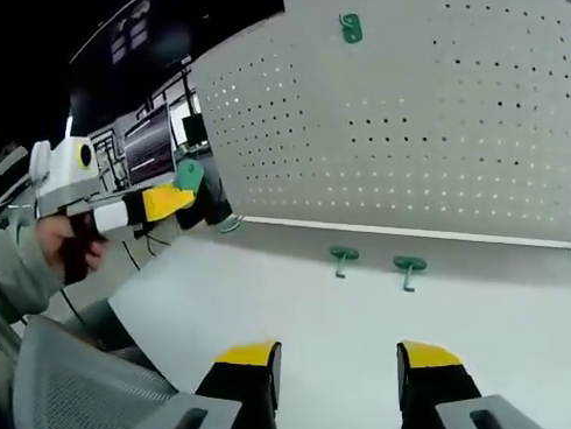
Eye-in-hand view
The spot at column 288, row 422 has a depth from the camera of 16.2 centimeters.
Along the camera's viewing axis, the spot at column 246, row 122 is 42.7 centimeters out.
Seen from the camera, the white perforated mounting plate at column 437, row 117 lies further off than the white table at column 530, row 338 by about 12.0 centimeters.
